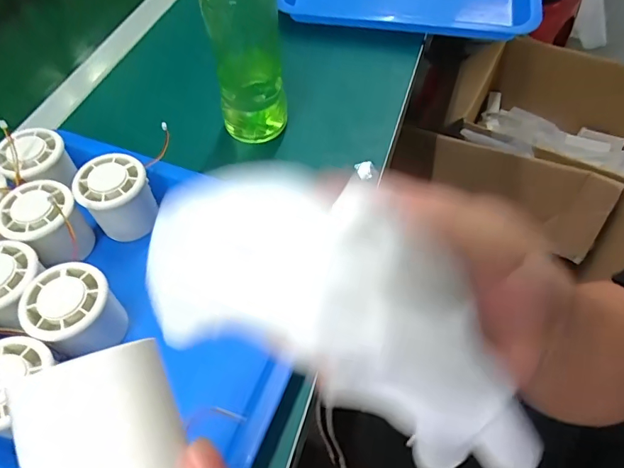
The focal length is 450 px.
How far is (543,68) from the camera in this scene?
3.702 ft

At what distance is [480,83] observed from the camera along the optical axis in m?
1.329

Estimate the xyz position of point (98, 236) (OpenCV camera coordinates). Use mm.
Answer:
(-186, 2, 393)

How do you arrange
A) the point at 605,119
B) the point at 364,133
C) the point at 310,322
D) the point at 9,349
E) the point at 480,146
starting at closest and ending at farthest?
the point at 310,322
the point at 9,349
the point at 364,133
the point at 480,146
the point at 605,119

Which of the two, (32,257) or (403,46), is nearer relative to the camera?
(32,257)

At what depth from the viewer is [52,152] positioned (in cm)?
38.7

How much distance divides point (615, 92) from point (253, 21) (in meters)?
1.131

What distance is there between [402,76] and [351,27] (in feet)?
0.317

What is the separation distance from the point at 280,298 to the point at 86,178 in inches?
12.08

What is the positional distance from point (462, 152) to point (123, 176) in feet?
2.332

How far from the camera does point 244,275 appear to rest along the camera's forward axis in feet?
0.400

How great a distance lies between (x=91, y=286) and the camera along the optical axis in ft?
1.035

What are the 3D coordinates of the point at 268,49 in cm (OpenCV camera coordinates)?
(-4.1, -17.4, 42.7)

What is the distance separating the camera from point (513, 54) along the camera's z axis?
42.28 inches

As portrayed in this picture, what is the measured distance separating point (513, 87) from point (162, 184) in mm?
1083

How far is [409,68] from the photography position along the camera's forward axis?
540 mm

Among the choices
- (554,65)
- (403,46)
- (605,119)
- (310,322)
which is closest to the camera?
(310,322)

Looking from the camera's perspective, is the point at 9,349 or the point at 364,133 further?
the point at 364,133

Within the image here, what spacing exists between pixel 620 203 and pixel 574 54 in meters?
0.471

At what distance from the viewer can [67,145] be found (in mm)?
419

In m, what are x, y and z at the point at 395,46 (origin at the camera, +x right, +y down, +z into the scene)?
(0.103, -0.233, 0.559)

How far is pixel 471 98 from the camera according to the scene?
1.422 meters
